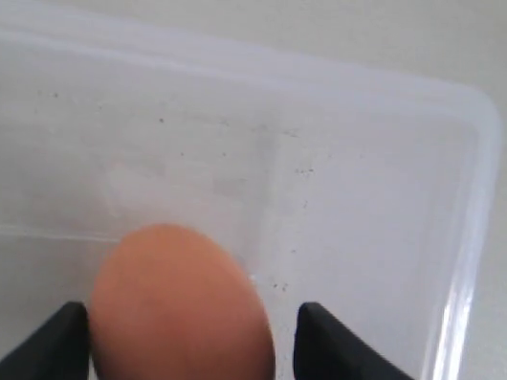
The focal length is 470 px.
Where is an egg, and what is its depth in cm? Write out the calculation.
Pixel: (183, 341)
Opposite edges: (92, 352), (271, 332)
Span in pixels = sqrt((271 - 92)^2 + (352 - 332)^2) = 180 px
Real span ≈ 4.0 cm
Depth = focal length * real span / span in pixels = 470 * 4.0 / 180 = 10.4 cm
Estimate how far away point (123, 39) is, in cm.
13.0
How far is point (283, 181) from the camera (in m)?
0.146
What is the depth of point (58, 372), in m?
0.095
